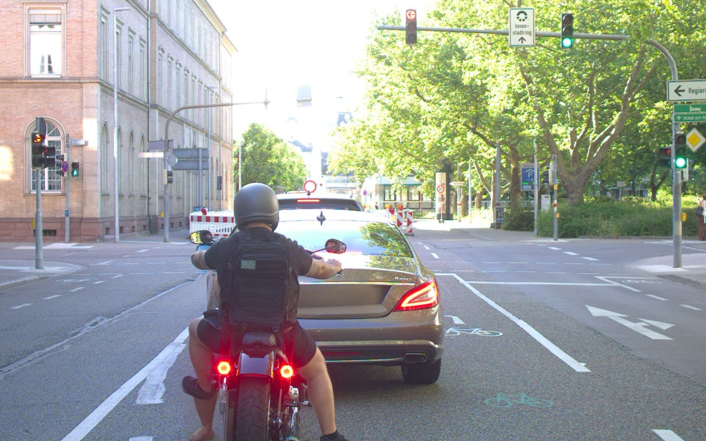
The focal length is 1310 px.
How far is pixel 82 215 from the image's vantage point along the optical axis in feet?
158

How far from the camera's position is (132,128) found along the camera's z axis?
53568 mm

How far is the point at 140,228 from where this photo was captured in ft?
179

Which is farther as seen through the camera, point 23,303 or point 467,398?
point 23,303

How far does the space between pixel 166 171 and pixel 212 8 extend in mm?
20985

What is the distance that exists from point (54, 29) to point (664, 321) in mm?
35918

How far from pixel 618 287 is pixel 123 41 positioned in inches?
1250

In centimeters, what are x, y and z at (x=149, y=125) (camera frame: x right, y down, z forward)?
(-895, -417, 5767)

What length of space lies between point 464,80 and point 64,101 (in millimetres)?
26517

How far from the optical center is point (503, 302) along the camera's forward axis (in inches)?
783

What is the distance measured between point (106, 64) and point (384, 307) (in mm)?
40103

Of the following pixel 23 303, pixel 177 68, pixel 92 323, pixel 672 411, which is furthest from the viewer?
pixel 177 68

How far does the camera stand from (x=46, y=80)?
48.3 metres

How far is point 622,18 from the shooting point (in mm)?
51486

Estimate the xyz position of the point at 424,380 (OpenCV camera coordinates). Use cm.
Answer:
(58, 129, 1062)

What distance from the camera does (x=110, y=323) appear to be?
55.5ft

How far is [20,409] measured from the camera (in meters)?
9.78

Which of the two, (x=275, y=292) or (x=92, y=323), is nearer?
(x=275, y=292)

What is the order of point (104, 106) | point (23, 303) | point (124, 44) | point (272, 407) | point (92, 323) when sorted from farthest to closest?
1. point (124, 44)
2. point (104, 106)
3. point (23, 303)
4. point (92, 323)
5. point (272, 407)

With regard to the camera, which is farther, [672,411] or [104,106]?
[104,106]

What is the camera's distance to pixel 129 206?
48.7 meters

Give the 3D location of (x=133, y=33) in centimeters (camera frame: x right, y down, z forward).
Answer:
(-902, -763, 5390)

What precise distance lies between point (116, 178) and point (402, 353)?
139ft
